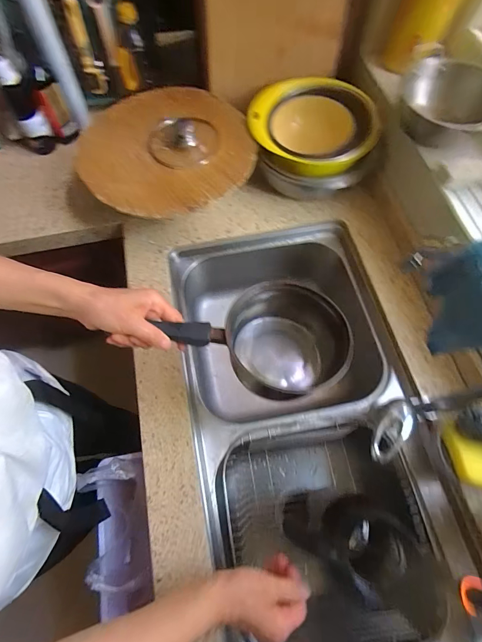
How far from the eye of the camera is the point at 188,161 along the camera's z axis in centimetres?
64.9

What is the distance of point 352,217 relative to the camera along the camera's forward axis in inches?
29.99

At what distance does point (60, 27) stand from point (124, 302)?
2.535ft

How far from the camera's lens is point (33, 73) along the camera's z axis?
679mm

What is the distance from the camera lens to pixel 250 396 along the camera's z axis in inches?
31.65

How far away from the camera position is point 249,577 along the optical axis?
41.7cm

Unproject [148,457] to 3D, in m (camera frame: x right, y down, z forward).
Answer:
(-0.161, 0.230, 0.562)

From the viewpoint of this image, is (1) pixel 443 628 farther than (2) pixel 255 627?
Yes

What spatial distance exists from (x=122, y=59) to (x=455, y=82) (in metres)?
0.708

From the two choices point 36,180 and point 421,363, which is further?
point 36,180

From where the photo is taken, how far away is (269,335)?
499mm

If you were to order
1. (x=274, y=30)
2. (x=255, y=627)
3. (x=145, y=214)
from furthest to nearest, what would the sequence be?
(x=274, y=30) → (x=145, y=214) → (x=255, y=627)

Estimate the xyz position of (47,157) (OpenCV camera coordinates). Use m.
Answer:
(-0.500, -0.424, 0.795)

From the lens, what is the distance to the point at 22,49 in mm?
695

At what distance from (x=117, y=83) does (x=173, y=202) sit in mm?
445

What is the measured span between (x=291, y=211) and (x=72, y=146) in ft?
1.947

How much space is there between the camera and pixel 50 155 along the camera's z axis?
0.802 m

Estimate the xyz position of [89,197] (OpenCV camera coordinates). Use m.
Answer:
(-0.364, -0.297, 0.747)

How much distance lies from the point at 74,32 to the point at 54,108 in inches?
6.75

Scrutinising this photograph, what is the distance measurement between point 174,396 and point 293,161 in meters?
0.514

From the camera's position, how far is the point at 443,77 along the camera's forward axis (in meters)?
0.651

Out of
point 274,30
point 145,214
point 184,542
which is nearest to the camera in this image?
point 184,542

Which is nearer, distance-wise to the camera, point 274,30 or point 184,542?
point 184,542
